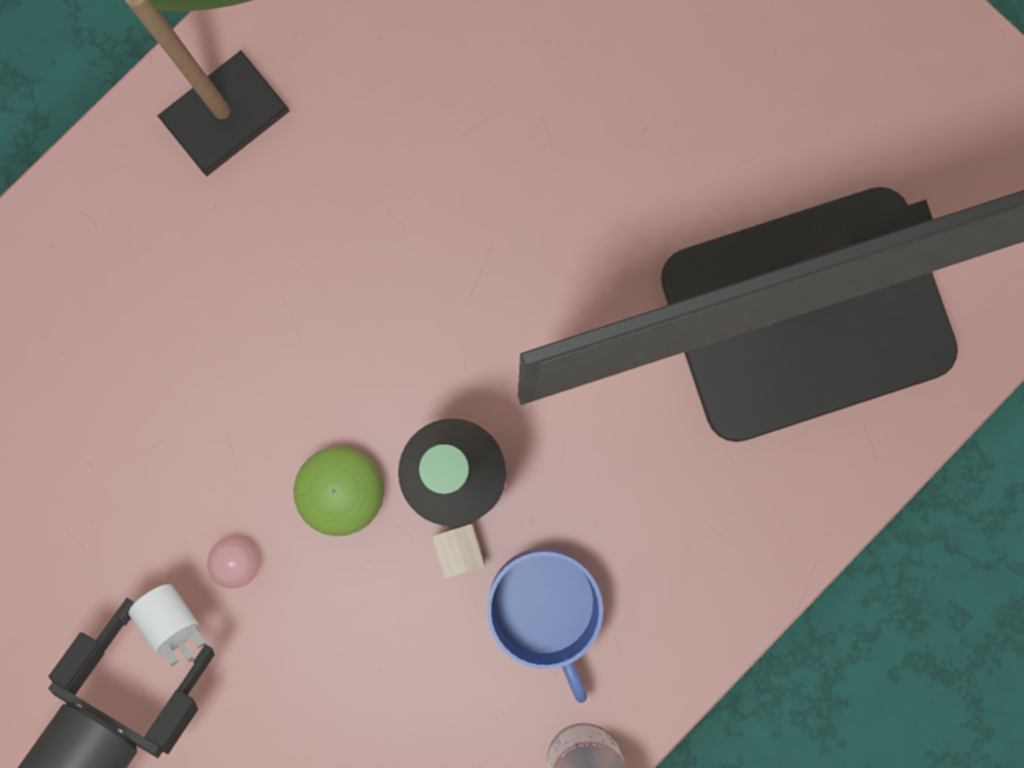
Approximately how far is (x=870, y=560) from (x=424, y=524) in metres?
1.086

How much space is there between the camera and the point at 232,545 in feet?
3.610

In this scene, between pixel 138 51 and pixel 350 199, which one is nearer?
pixel 350 199

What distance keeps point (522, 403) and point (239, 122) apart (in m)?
0.355

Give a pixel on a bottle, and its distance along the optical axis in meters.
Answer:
(452,472), 0.842 meters

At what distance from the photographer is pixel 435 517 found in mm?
943

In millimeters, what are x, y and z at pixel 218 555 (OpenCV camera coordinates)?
(-236, 138, 1097)

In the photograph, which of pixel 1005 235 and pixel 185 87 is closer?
pixel 1005 235

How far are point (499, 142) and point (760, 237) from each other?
0.236 meters

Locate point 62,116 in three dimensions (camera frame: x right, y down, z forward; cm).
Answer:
(-68.7, -40.9, 208.4)

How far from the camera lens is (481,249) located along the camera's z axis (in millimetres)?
1158

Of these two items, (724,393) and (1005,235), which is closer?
(1005,235)

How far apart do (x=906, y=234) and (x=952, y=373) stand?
44.2cm

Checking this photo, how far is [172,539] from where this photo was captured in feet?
3.733

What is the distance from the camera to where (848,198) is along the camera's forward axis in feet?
3.778

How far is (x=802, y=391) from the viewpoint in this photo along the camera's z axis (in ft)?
3.734

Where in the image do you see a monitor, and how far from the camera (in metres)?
(808, 345), 1.141 metres

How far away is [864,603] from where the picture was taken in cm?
202.3

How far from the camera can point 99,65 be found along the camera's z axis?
2090 mm
